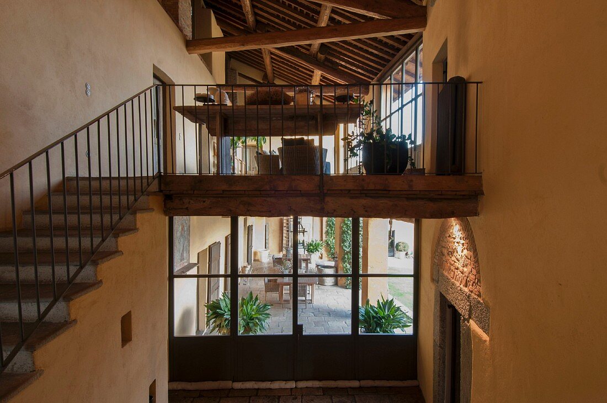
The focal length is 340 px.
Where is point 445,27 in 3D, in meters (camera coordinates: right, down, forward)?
(1.67, -2.05, 4.03)

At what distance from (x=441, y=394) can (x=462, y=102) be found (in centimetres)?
336

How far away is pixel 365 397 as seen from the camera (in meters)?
4.75

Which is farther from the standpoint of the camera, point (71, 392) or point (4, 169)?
point (4, 169)

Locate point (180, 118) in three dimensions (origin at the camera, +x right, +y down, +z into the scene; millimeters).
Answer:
(-2400, -1616, 6645)

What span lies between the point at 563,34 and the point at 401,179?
4.92ft

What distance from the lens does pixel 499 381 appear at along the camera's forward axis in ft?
8.31

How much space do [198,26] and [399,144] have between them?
259 inches

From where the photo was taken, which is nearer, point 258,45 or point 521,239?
point 521,239

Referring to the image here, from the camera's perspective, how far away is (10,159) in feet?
8.79

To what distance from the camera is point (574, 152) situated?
5.82 feet

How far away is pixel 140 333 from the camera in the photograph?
115 inches

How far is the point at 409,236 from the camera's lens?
1872 centimetres

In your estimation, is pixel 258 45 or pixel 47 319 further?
pixel 258 45

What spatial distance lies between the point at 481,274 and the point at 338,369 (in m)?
3.11

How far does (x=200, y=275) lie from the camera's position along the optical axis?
5105 millimetres

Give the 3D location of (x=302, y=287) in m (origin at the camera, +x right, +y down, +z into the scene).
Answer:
(-0.02, 1.36, 5.39)

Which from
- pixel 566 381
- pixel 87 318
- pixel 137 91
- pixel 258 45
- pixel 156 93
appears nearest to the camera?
pixel 566 381

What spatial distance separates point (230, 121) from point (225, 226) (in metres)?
4.73

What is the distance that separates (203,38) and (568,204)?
6.87 meters

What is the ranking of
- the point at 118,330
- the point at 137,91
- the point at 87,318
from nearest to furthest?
the point at 87,318 → the point at 118,330 → the point at 137,91

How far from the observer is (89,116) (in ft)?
11.9

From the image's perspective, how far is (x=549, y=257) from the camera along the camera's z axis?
1978mm
